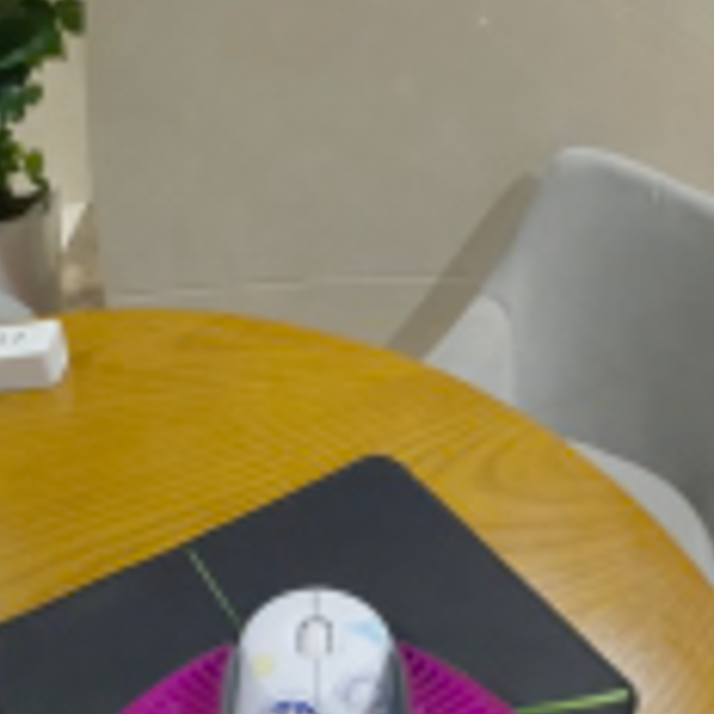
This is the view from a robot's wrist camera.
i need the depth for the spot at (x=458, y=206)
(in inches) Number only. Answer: 35.2
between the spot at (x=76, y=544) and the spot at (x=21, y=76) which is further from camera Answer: spot at (x=21, y=76)
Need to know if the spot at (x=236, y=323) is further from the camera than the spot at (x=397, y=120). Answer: no
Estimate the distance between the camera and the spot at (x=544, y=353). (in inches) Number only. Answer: 31.7
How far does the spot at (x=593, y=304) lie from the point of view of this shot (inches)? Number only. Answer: 31.1
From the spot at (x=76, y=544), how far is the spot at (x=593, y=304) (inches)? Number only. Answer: 30.7
